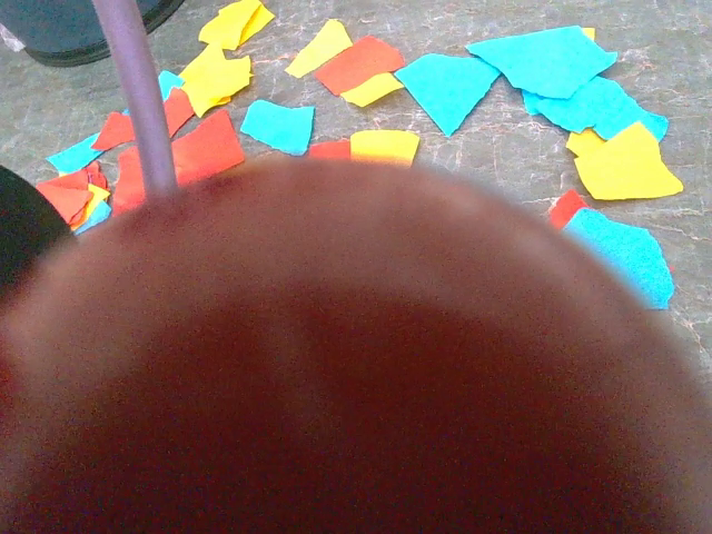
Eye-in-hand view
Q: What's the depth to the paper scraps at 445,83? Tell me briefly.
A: 12.7 in, roughly.
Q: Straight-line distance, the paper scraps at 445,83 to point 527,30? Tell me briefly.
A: Around 3.1 in, point to point.
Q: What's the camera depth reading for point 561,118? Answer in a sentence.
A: The camera is 11.4 in from point 561,118.
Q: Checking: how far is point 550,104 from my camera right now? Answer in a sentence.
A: It's 11.6 in away.
